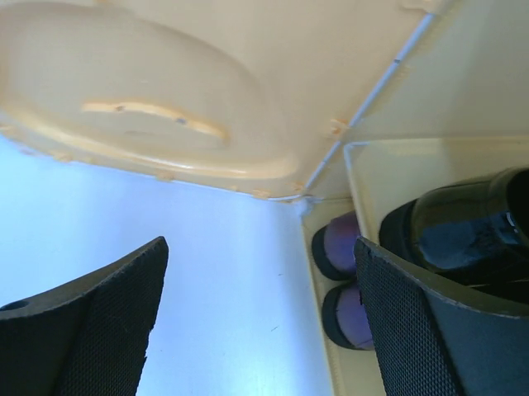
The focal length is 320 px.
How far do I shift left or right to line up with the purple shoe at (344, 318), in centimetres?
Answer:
8.7 to the right
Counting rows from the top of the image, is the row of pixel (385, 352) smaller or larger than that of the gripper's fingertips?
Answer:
Larger.
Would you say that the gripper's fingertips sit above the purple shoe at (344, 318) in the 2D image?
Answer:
Yes.
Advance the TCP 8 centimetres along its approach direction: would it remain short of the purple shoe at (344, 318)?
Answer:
No.
